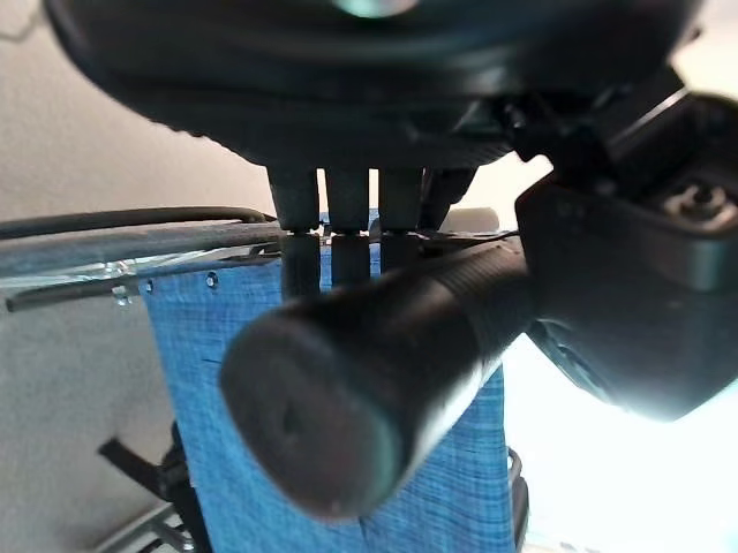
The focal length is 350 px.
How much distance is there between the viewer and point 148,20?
0.035m

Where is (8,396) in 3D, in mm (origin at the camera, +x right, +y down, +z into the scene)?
(-600, 172, 545)

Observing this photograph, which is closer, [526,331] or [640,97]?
[640,97]

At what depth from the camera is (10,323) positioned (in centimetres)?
55.3

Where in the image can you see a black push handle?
(369, 380)

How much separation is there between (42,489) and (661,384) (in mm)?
866

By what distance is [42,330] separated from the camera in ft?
1.924

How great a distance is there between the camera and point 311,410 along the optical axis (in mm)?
38

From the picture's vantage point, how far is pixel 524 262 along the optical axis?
0.061m

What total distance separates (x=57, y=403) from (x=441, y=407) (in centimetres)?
82.0

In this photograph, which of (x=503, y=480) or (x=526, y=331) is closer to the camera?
(x=526, y=331)

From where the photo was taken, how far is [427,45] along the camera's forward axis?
3.8cm

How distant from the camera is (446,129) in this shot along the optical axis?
0.162 ft

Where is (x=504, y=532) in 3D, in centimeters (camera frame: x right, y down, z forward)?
(3.9, 8.0, 11.4)

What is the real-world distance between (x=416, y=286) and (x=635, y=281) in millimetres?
29

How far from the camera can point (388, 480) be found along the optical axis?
0.117ft

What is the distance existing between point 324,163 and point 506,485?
107 millimetres
